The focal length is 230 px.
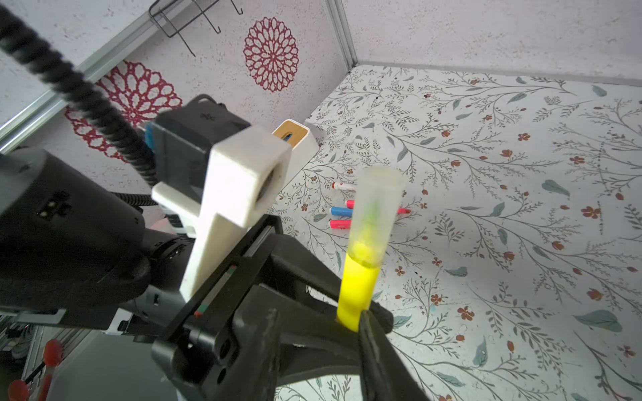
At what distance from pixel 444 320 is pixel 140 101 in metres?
0.693

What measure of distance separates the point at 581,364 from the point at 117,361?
0.785m

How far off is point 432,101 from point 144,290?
578 mm

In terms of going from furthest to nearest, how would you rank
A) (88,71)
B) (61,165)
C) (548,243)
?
(88,71) → (548,243) → (61,165)

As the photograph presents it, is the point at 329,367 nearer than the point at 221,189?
No

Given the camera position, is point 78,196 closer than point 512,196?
Yes

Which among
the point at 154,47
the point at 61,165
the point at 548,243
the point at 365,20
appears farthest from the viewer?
the point at 365,20

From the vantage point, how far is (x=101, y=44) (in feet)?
1.406

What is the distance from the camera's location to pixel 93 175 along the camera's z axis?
19.64 inches

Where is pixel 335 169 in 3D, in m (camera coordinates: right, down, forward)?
(0.040, -0.056, 0.527)

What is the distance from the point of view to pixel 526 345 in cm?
25.2

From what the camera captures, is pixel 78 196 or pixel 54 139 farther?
pixel 54 139

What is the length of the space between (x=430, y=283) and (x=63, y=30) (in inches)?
28.82

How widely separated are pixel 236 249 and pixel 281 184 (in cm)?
5.9

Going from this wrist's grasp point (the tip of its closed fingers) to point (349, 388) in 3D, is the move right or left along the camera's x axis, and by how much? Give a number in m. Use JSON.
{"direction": "right", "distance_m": 0.042}

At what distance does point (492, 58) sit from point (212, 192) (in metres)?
0.652

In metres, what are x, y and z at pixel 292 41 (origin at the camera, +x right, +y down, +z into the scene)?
(-0.077, -0.417, 0.652)

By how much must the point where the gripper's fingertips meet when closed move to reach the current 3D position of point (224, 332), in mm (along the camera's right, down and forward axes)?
(-42, 8, 7)

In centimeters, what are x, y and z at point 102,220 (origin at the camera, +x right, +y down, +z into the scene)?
(-11.9, 1.3, 12.3)

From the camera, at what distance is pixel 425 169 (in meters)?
0.424

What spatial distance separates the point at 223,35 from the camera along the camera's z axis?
54.3 cm

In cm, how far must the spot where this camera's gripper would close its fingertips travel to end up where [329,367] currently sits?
4.7

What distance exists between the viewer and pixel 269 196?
0.331 ft

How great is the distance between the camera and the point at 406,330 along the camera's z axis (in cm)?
30.6

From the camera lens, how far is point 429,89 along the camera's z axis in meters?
0.530

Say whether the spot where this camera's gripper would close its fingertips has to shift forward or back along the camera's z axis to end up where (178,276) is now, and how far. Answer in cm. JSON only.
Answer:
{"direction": "forward", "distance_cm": 4.2}

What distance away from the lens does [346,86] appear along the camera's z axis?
2.272ft
